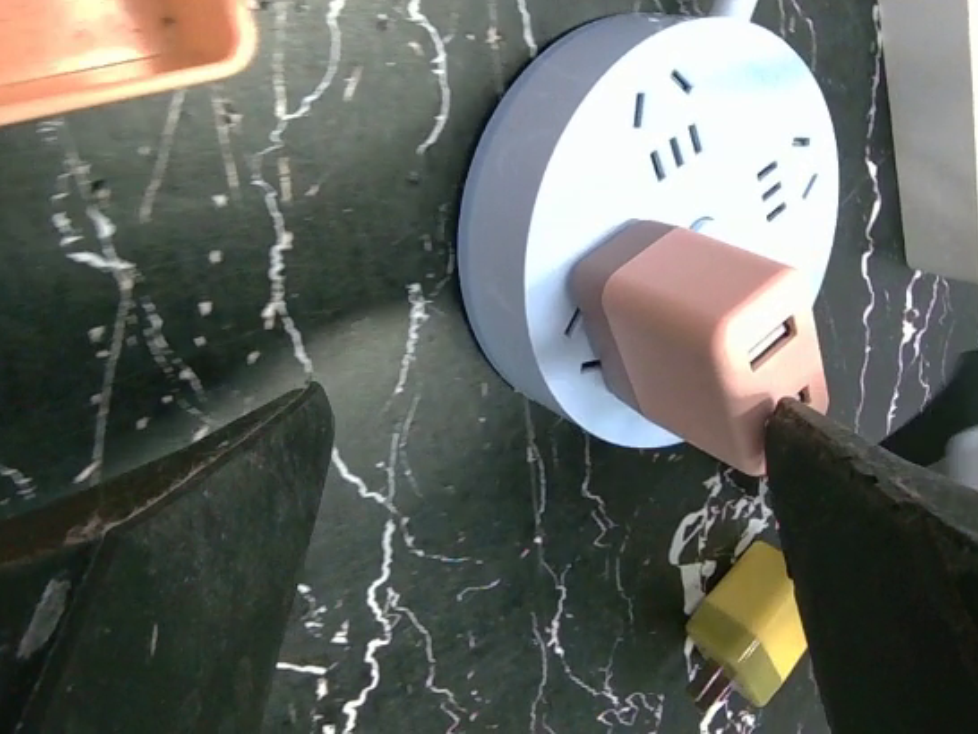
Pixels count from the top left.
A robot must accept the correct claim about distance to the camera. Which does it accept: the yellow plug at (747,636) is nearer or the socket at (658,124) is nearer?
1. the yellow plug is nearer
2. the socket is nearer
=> 2
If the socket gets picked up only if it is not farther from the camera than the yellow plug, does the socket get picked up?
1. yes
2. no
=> 1
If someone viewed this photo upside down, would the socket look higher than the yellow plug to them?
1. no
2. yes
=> 1
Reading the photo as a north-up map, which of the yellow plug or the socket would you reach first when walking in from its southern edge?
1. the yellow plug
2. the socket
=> 1
